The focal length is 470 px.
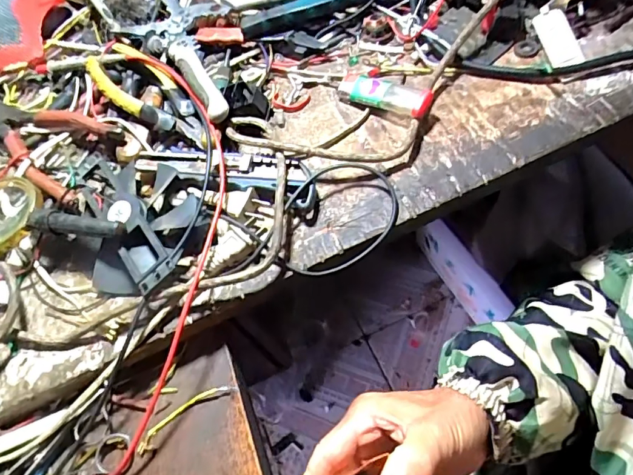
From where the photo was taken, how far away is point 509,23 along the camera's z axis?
1.308ft

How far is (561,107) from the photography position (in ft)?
1.21

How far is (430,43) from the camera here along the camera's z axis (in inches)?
16.44

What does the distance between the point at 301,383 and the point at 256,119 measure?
848 millimetres

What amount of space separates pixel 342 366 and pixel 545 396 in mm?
846

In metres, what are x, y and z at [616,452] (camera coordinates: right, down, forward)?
(0.217, 0.155, 0.342)

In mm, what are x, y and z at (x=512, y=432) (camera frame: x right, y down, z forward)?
(140, 139, 338)

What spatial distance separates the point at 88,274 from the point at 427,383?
91.7 cm

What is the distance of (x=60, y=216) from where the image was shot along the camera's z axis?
35.1cm

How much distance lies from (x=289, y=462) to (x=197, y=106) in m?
0.92

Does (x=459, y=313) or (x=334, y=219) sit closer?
(x=334, y=219)

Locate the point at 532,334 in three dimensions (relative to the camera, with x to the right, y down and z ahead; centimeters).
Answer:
(16.4, 7.3, 35.9)

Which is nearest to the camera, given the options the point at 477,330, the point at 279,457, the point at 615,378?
the point at 615,378

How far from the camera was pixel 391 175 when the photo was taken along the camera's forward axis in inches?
14.49

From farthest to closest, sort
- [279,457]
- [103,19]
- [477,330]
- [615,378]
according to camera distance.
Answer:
[279,457] → [103,19] → [477,330] → [615,378]

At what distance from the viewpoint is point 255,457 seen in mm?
320

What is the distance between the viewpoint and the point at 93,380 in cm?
34.2

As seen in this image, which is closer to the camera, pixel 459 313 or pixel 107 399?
pixel 107 399

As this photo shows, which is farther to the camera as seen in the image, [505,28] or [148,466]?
[505,28]

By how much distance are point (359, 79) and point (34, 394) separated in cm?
34.9

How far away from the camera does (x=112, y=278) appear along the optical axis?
14.14 inches

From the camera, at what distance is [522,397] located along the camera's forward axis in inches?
13.06

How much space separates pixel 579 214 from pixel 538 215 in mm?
82
